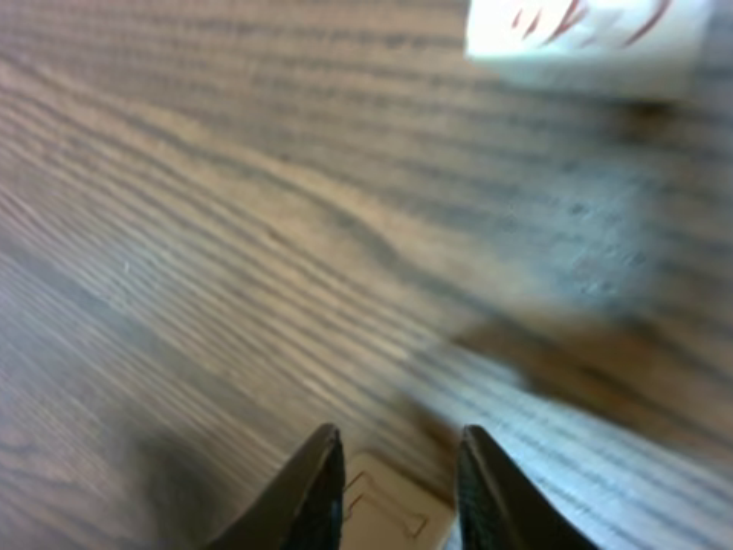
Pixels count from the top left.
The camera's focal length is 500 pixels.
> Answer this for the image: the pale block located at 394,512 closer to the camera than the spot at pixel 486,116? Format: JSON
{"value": false}
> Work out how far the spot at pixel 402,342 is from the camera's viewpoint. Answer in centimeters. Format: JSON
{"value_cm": 12.2}
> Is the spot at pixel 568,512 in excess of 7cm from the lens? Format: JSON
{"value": true}
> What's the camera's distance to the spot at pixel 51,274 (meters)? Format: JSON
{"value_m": 0.199}
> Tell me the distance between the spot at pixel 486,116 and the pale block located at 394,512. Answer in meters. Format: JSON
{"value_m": 0.099}
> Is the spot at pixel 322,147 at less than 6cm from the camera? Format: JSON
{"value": false}
